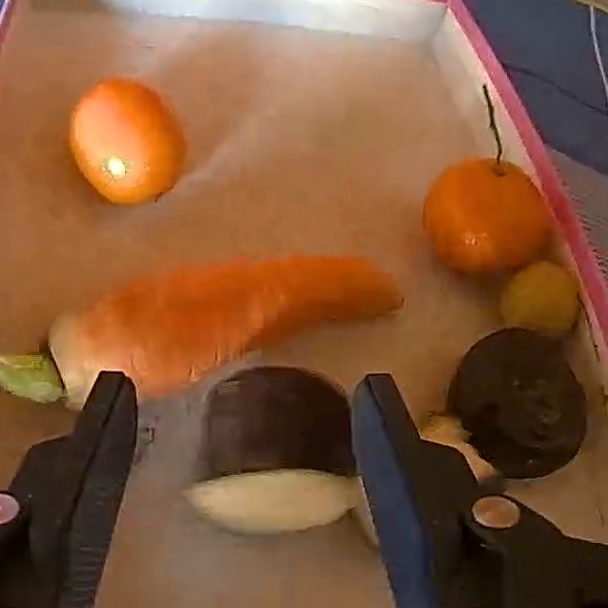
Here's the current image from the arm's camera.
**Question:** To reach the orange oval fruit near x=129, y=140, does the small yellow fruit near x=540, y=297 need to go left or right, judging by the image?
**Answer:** left

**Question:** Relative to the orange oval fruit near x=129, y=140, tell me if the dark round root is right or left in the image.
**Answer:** right

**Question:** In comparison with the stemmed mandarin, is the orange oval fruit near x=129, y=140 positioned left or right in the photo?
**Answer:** left

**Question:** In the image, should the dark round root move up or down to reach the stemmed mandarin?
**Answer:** up

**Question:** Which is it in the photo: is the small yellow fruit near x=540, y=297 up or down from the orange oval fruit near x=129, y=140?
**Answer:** down

